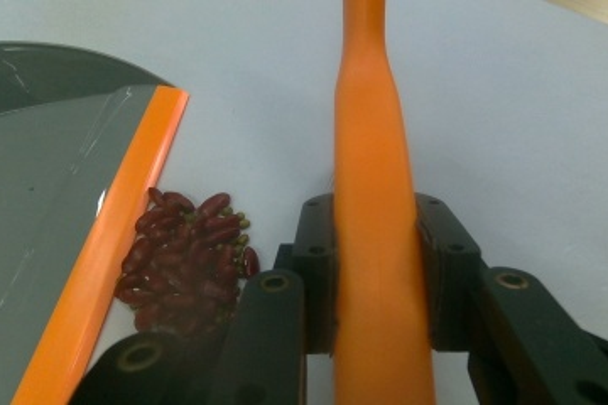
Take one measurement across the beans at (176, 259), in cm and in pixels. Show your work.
Actual size ≈ 4.6 cm
Edge pixels: (132, 245), (236, 280)
Size in pixels = √((236 - 132)² + (280 - 245)²) = 110 px
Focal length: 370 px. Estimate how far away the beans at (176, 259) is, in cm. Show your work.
Depth = focal length · actual size / size in pixels = 370 · 4.6 / 110 = 15.5 cm
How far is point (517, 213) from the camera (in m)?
0.18
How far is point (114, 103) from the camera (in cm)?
20.5
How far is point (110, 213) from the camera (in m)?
0.17
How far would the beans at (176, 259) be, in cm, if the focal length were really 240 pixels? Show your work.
Depth = focal length · actual size / size in pixels = 240 · 4.6 / 110 = 10.0 cm
